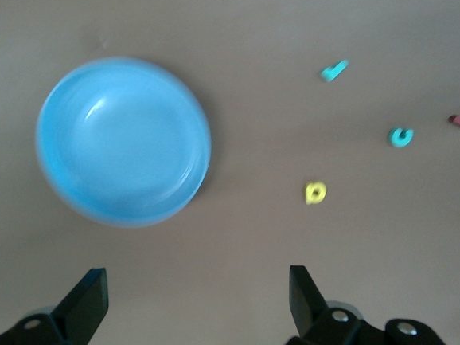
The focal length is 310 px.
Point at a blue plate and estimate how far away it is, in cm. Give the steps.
Pixel: (124, 134)
Edge pixels: (48, 98), (199, 186)
Span in the image = √((199 − 48)² + (186 − 98)²) = 175 px
Physical span ≈ 19.7 cm
Depth = focal length × physical span / span in the image = 310 × 19.7 / 175 = 34.9 cm
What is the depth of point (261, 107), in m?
0.370
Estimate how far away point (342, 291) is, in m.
0.459
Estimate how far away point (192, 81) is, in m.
0.359
